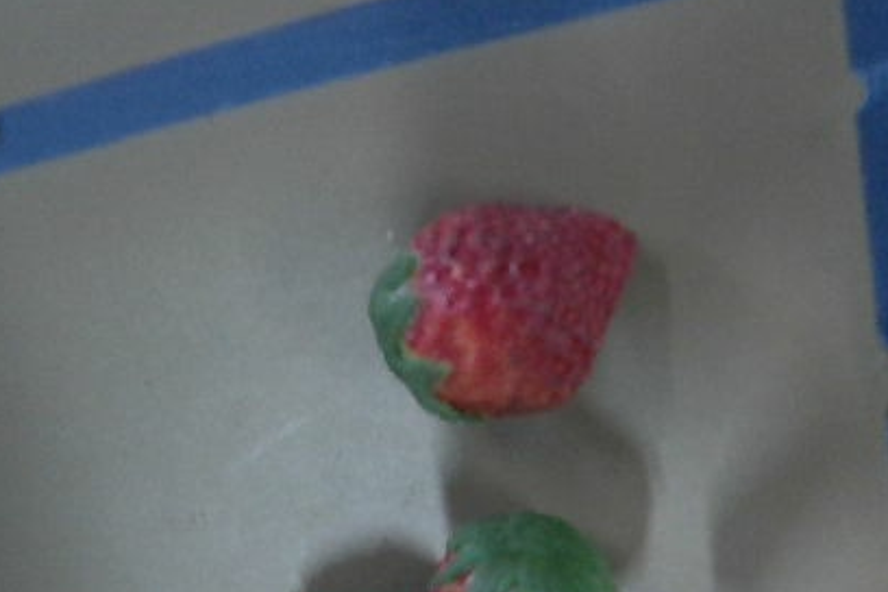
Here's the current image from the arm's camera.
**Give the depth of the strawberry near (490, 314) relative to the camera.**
13.5 cm.

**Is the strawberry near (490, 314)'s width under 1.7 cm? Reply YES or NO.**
NO.

